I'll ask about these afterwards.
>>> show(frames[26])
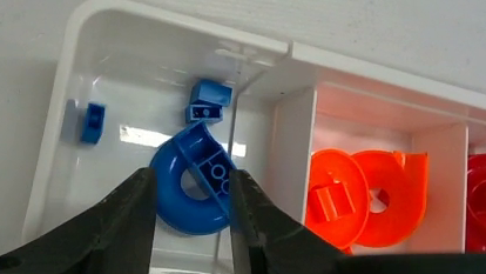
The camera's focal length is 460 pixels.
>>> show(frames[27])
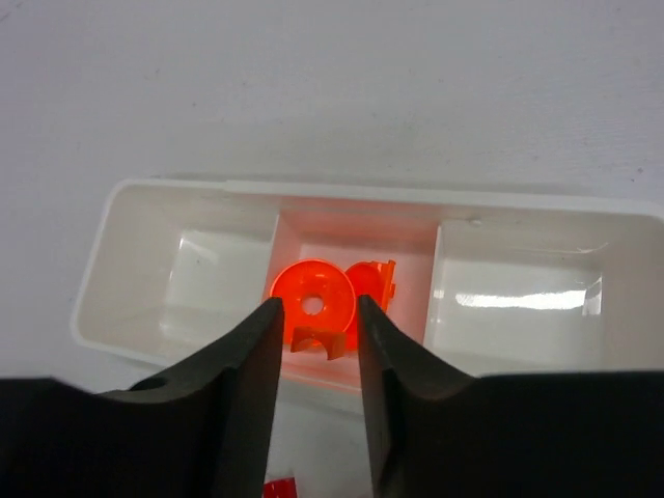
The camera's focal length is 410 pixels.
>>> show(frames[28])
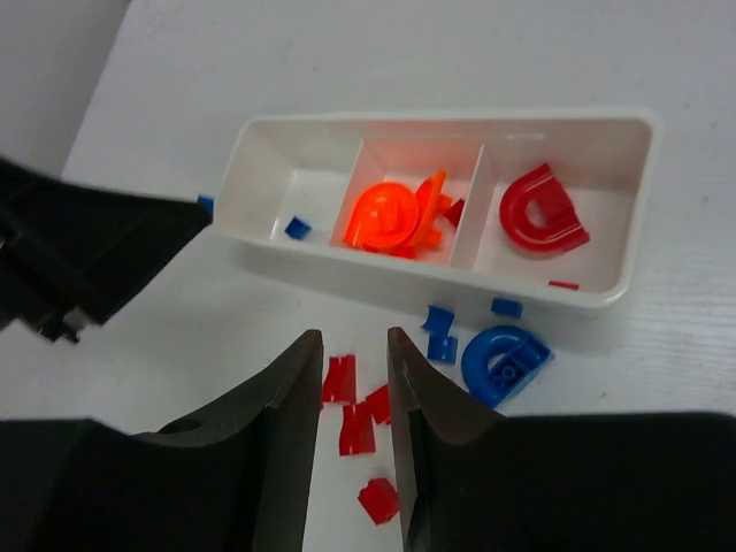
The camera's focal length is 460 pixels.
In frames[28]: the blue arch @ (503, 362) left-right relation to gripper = right
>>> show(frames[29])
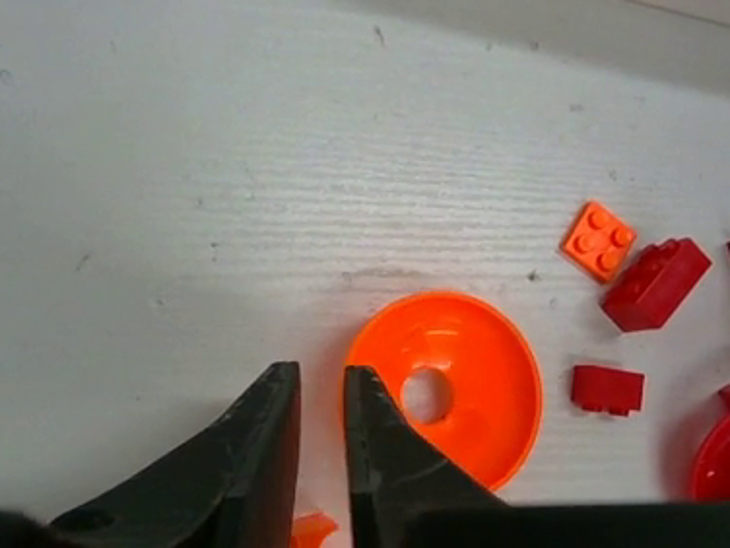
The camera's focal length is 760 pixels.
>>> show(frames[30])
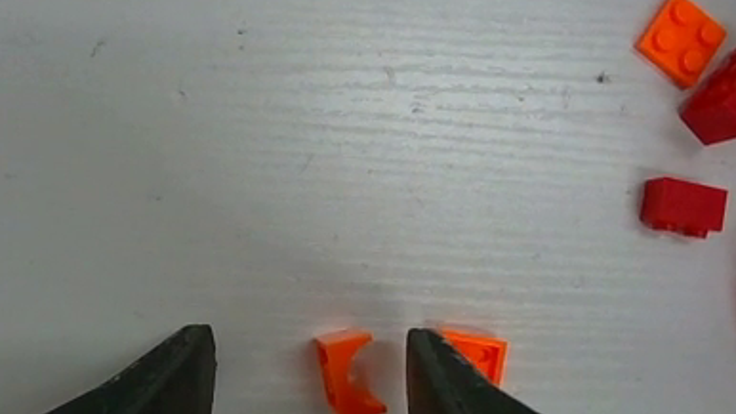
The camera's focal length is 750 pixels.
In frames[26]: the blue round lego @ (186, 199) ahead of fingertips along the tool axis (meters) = 0.025
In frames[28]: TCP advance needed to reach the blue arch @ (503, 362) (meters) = 0.042
